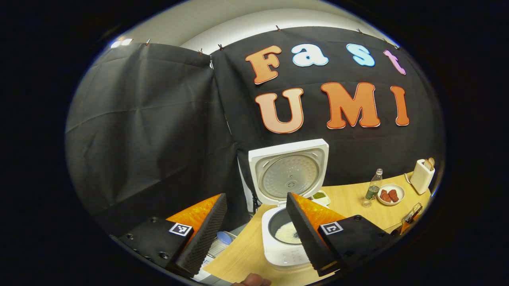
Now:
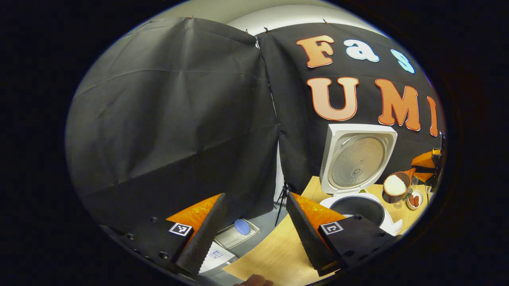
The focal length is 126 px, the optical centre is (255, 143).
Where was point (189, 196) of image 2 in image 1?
[164, 216]
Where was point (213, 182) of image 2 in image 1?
[181, 203]
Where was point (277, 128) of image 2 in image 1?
[234, 147]
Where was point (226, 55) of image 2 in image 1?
[177, 84]
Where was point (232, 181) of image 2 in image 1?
[198, 200]
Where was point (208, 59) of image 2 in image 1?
[160, 92]
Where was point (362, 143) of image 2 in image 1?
[284, 162]
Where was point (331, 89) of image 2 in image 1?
[278, 103]
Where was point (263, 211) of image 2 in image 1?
[239, 223]
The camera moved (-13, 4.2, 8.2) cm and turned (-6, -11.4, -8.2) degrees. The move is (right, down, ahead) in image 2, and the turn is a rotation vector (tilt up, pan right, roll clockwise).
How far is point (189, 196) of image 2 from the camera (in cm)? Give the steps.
Match in image 1: (164, 216)
Lens distortion: too large to triangulate
Depth: about 45.2 cm
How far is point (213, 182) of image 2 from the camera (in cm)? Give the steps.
Match in image 1: (181, 203)
Lens distortion: too large to triangulate
Depth: about 55.2 cm
